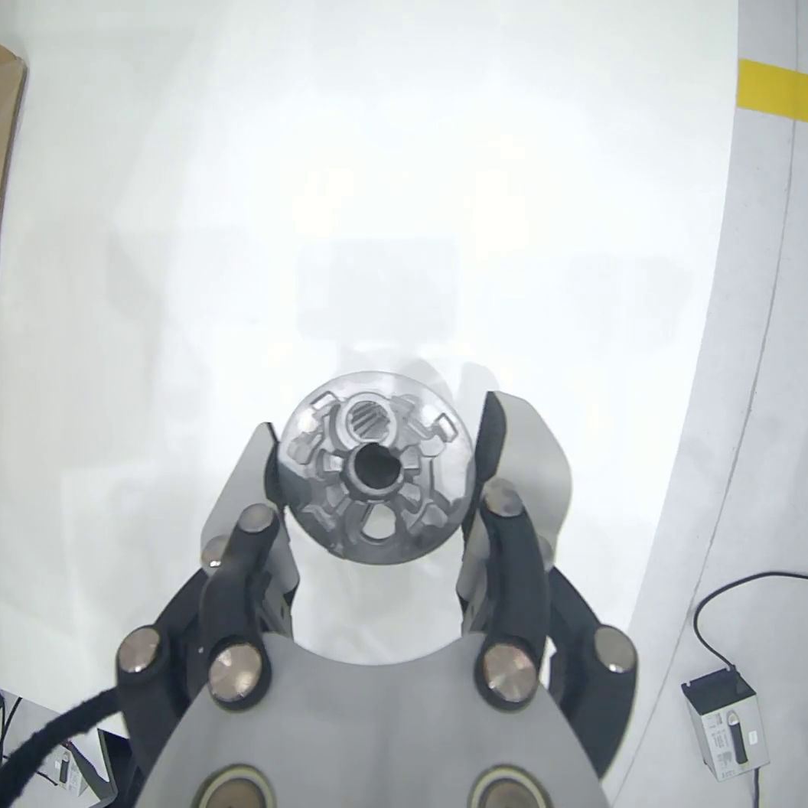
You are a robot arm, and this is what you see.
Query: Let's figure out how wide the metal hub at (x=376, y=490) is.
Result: Approximately 0.053 m.
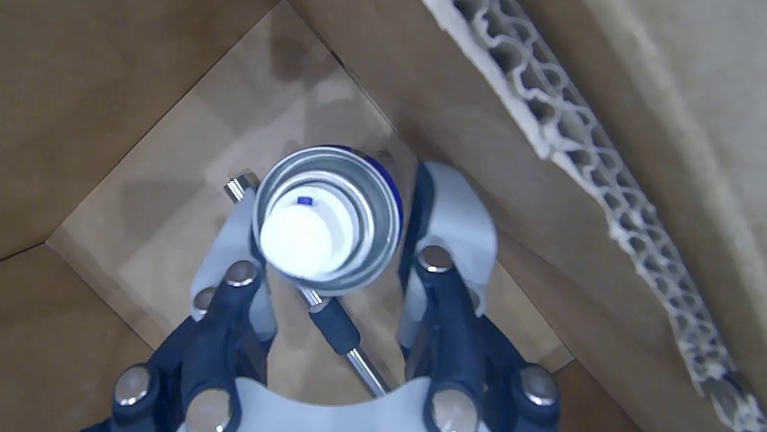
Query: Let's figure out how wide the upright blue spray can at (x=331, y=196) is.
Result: Approximately 0.045 m.
